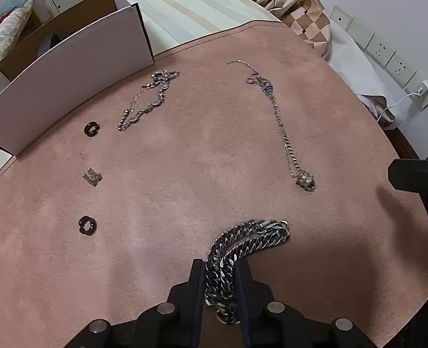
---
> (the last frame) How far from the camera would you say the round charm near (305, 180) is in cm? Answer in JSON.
{"answer_cm": 14}
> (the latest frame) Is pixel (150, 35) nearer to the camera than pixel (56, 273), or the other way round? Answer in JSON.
{"answer": "pixel (56, 273)"}
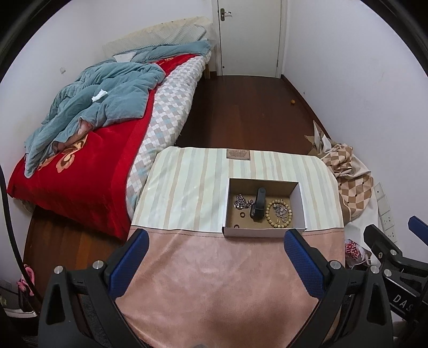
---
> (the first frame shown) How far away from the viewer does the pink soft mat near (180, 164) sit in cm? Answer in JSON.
{"answer_cm": 15}
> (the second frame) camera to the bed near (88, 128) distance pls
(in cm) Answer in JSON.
{"answer_cm": 58}
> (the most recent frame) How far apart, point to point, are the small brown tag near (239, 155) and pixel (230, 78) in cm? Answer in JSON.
{"answer_cm": 197}
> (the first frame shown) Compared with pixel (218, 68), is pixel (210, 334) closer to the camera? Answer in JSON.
{"answer": true}
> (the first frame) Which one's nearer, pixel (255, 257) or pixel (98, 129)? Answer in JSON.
{"answer": "pixel (255, 257)"}
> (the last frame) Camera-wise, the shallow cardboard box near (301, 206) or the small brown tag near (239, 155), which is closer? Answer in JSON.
{"answer": "shallow cardboard box"}
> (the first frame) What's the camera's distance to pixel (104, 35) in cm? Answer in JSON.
{"answer_cm": 14}
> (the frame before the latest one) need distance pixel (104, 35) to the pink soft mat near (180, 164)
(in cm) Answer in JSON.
{"answer_cm": 13}
